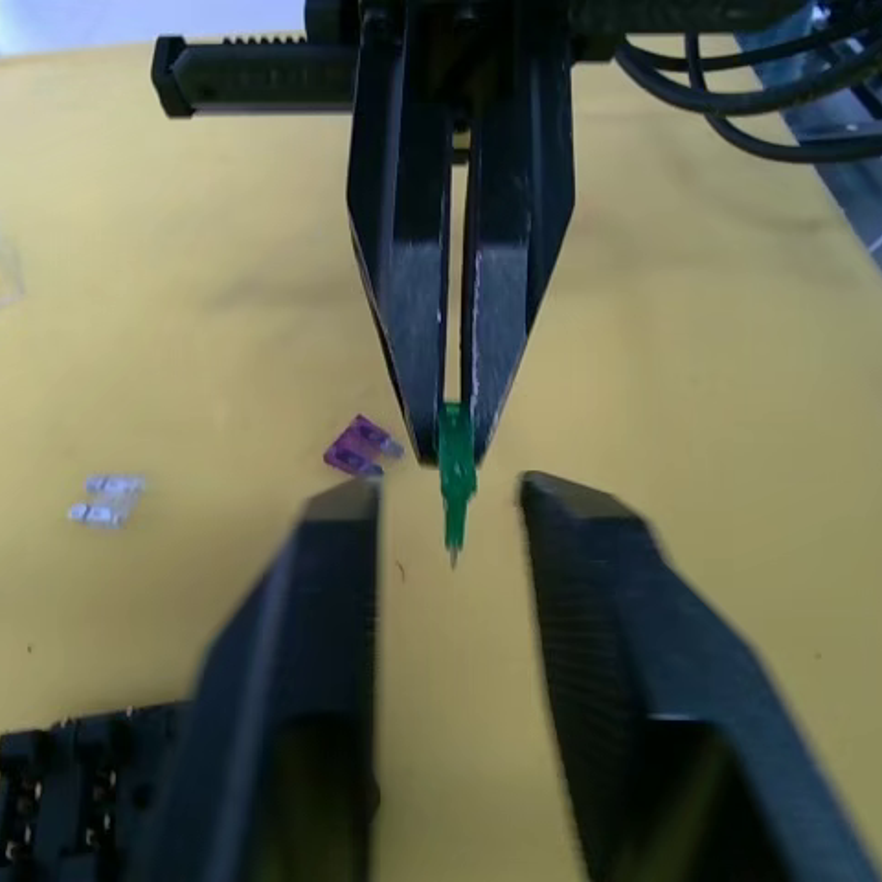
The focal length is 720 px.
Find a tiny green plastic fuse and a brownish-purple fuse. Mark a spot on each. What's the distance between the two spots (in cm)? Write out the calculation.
Tiny green plastic fuse: at (454, 482), depth ~ 10.1 cm
Brownish-purple fuse: at (361, 447), depth ~ 22.1 cm
Gap across the image ~ 1.6 cm
Depth gap = 22.1 - 10.1 = 12.0 cm
Distance = sqrt(gap across the image**2 + depth gap**2) = sqrt(1.6**2 + 12.0**2) = 12.1 cm
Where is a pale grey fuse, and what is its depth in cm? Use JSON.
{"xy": [101, 502], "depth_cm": 21.8}
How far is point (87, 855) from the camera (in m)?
0.131
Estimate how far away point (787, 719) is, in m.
0.061
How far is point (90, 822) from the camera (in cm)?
13.8
